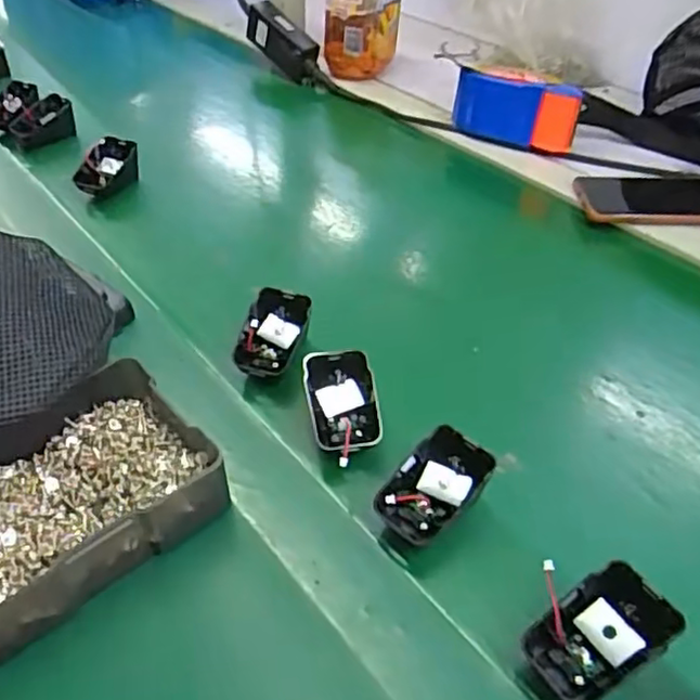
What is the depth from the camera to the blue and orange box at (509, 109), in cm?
74.7
